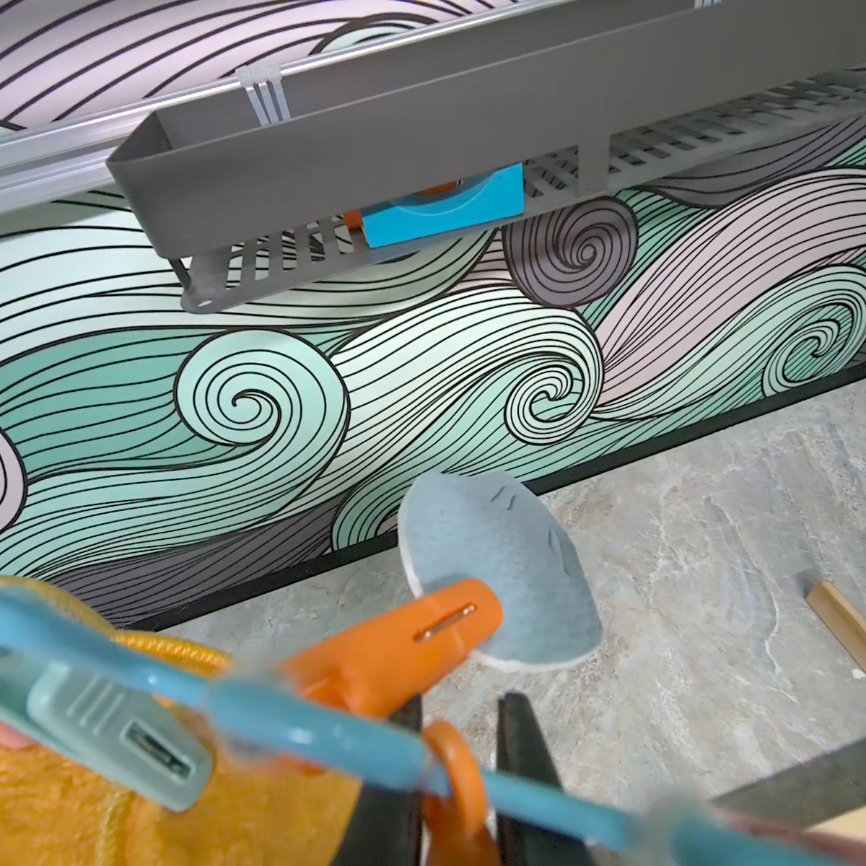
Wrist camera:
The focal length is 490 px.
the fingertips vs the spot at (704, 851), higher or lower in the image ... higher
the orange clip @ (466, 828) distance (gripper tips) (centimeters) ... 3.3
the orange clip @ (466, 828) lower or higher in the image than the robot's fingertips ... lower
